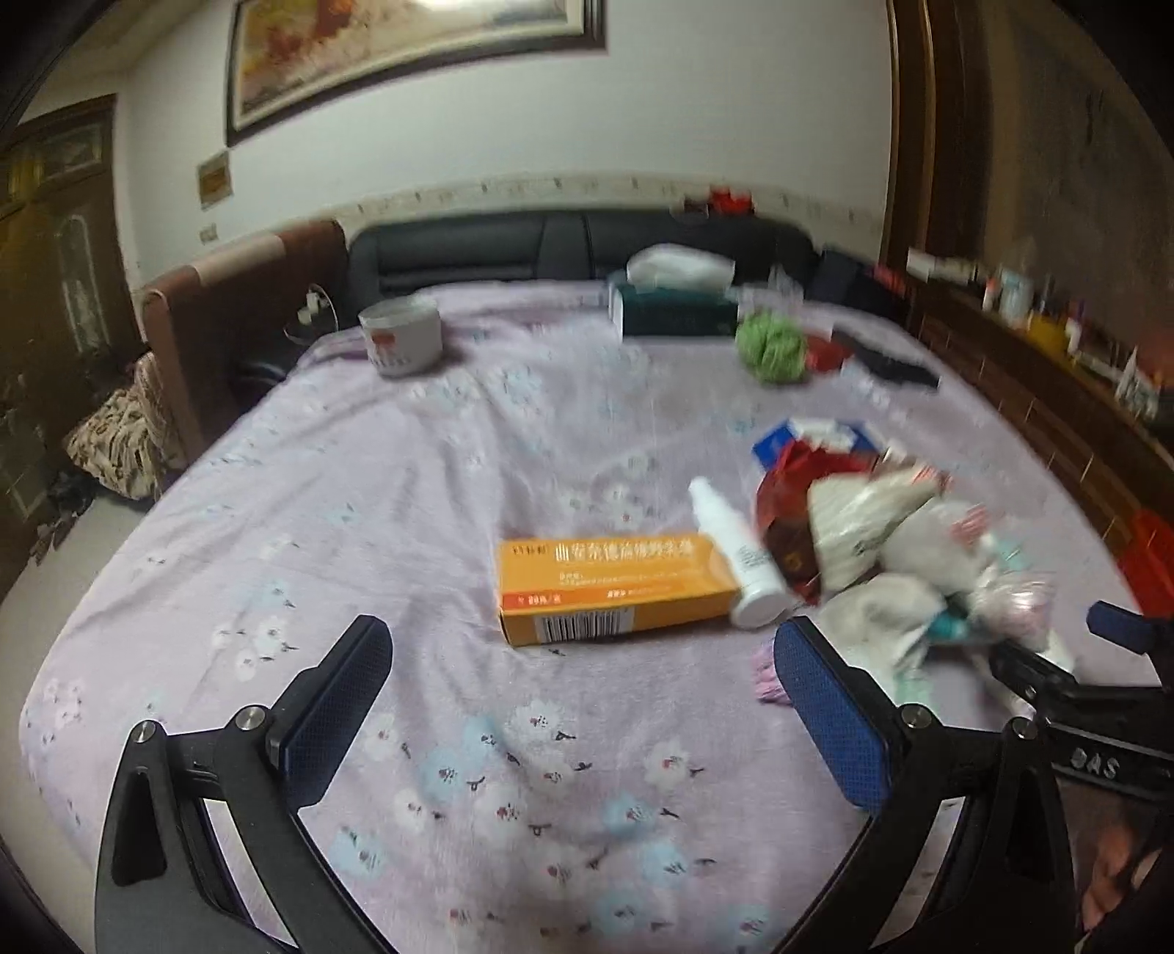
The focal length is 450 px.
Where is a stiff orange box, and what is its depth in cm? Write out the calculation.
Location: (560, 591)
Edge pixels: (499, 595), (731, 574)
Apparent size = sqrt((731 - 499)^2 + (595 - 574)^2) = 233 px
Physical size: about 10.4 cm
Depth = focal length * physical size / apparent size = 450 * 10.4 / 233 = 20.1 cm
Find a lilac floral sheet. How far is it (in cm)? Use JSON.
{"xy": [572, 796], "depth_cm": 14.1}
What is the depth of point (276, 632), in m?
0.188
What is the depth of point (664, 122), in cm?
125.9
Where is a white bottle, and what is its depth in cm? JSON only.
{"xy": [764, 601], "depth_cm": 19.1}
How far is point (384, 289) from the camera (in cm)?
148.3
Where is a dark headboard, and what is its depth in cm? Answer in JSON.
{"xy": [569, 243], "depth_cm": 137.7}
